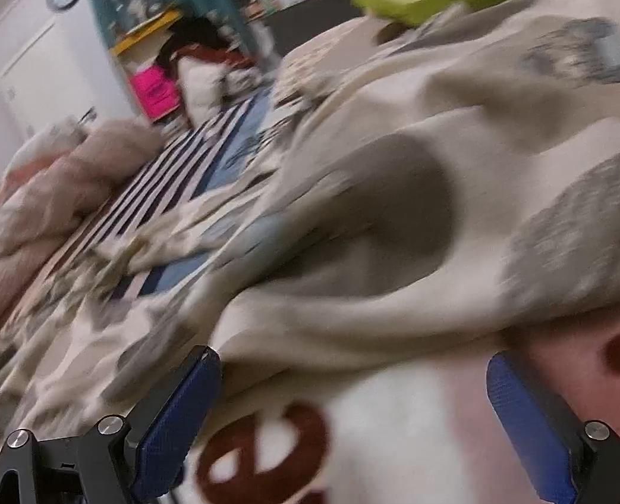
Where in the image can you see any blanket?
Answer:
(419, 180)
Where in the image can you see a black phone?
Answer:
black phone not visible
